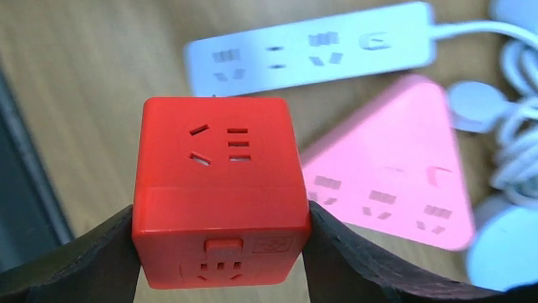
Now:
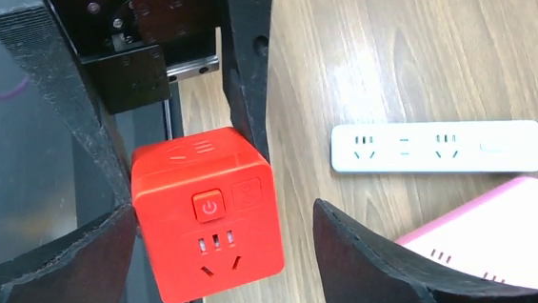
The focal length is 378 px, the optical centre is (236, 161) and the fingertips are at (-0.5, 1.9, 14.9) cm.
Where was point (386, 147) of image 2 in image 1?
[253, 61]
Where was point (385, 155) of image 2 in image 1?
[252, 72]
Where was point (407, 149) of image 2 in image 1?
[277, 60]
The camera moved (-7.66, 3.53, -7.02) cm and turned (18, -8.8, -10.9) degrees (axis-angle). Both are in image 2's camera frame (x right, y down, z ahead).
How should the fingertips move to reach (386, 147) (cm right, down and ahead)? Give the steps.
In image 1: (253, 61)
Lens distortion: small
With the camera's turn undone = (253, 61) rotated by (-18, 8.8, 10.9) degrees = (318, 191)
Disparity in x = 318 - 386 = -68 px
Pixels from centre = 318 - 236 = 82 px
Depth = (focal length * move right - pixels from centre * move ahead) / disparity = (378 * (-7.66) - 82 * (-7.02)) / (-68) = (-2895.48 - (-575.64)) / (-68) = -2319.84 / (-68) = 34.1 cm
Right of the camera = (x - centre x) * depth / focal length = (386 - 236) * 34.1 / 378 = 13.5 cm
Down from the camera = (y - centre y) * depth / focal length = (147 - 161) * 34.1 / 378 = -1.3 cm
Offset = (right, down, depth) - fingertips = (13.5, -1.3, 34.1) - (-0.5, 1.9, 14.9) = (14.0, -3.2, 19.2) cm
Between the fingers? no
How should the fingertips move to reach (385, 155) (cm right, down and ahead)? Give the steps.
In image 1: (252, 72)
Lens distortion: small
With the camera's turn undone = (252, 72) rotated by (-18, 8.8, 10.9) degrees = (315, 202)
Disparity in x = 315 - 385 = -70 px
Pixels from centre = 315 - 236 = 79 px
Depth = (focal length * move right - pixels from centre * move ahead) / disparity = (378 * (-7.66) - 79 * (-7.02)) / (-70) = (-2895.48 - (-554.58)) / (-70) = -2340.9 / (-70) = 33.4 cm
Right of the camera = (x - centre x) * depth / focal length = (385 - 236) * 33.4 / 378 = 13.2 cm
Down from the camera = (y - centre y) * depth / focal length = (155 - 161) * 33.4 / 378 = -0.5 cm
Offset = (right, down, depth) - fingertips = (13.2, -0.5, 33.4) - (-0.5, 1.9, 14.9) = (13.7, -2.4, 18.5) cm
Between the fingers? no
